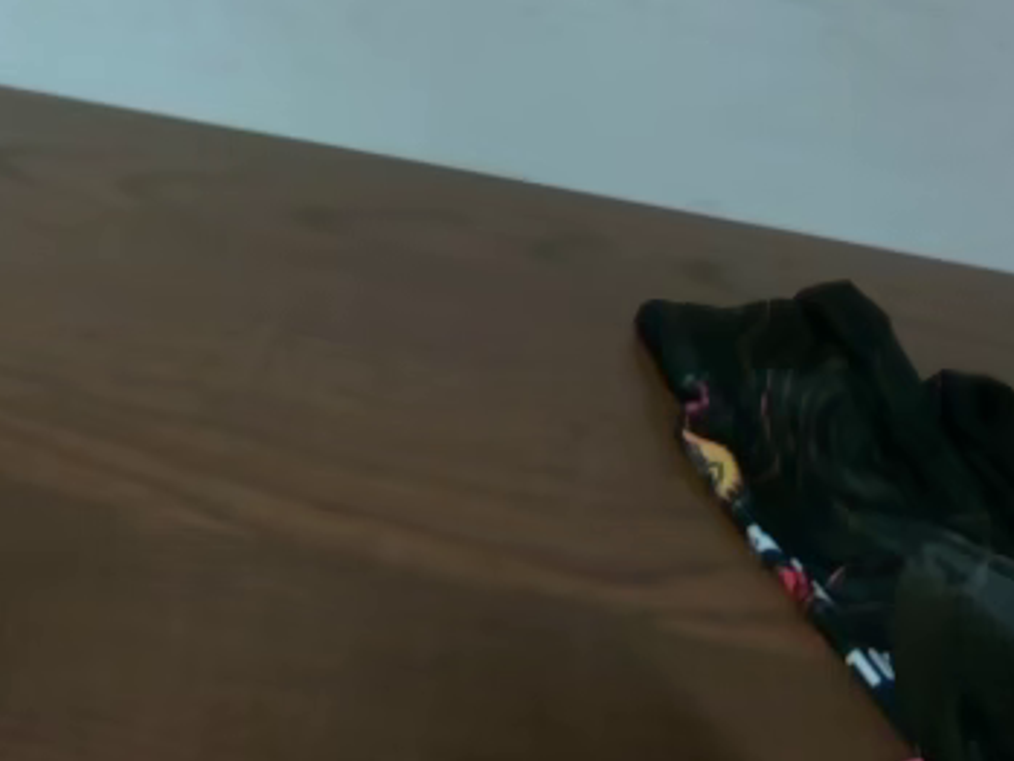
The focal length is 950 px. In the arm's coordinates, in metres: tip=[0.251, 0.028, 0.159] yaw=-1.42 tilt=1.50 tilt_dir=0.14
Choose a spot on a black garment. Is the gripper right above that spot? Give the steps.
Black garment: pixel (890, 463)
Going straight down, the gripper lands: below the image
Error right in the image ≈ 0.207 m
Error up in the image ≈ 0.239 m
Image right, in the arm's axes = (cos(yaw), sin(yaw)) = (cos(-1.42), sin(-1.42)) = (0.150, -0.989)
Image up, in the arm's axes = (-sin(yaw), cos(yaw)) = (0.989, 0.150)
Move = error right × image right + error up × image up = 0.207 × (0.150, -0.989) + 0.239 × (0.989, 0.150) = (0.267, -0.169) m
New position = tip + move = (0.251, 0.028) + (0.267, -0.169) = (0.518, -0.141) m
Distance to move = √(0.267² + (-0.169)²) = 0.316 m
Lined up (within 0.02 m)? 0.316 ≥ 0.02, so no
